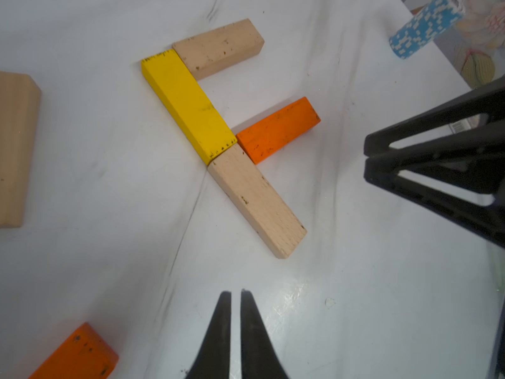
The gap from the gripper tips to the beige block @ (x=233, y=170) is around 9 cm.
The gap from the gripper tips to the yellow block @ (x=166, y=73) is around 16 cm.
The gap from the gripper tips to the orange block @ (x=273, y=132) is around 13 cm.
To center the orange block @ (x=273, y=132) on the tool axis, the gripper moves 3 cm right and 4 cm up.
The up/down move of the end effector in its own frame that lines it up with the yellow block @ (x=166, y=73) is 9 cm up.
